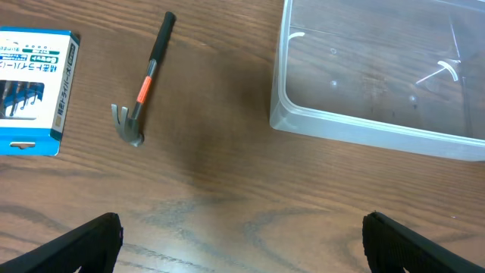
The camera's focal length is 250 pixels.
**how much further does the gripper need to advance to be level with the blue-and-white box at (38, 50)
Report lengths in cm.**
22.7cm

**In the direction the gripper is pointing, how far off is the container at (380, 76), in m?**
0.289m

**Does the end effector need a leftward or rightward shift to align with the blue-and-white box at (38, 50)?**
left

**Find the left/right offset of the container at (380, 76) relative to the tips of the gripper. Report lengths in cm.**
19.9cm to the right

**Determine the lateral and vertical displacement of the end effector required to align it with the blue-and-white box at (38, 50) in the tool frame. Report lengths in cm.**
23.9cm to the left, then 3.7cm up

